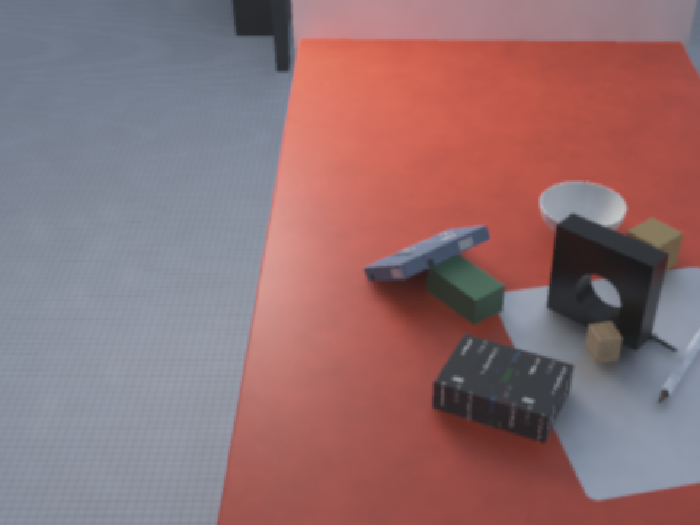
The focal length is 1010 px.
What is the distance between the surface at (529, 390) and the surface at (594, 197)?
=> ~36.3 cm
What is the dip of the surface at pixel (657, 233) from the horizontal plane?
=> ~0 degrees
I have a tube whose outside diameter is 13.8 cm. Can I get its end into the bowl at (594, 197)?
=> No
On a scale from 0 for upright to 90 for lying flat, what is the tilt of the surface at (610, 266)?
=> ~0 degrees
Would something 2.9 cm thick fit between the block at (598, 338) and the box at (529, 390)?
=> Yes
